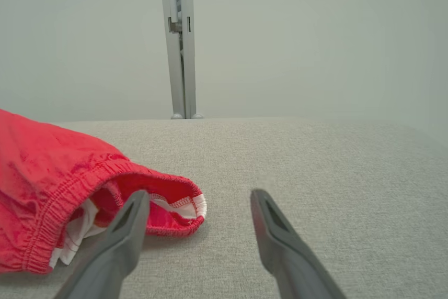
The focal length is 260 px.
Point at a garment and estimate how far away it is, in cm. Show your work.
Location: (12, 173)
Opposite edges: (45, 273), (88, 134)
Size in the image = √((88 − 45)² + (273 − 134)²) = 145 px
True size ≈ 11.2 cm
Distance = focal length × true size ÷ size in the image = 260 × 11.2 ÷ 145 = 20.1 cm
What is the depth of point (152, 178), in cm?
21.1
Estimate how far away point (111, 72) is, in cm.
75.4
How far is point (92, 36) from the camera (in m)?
0.699
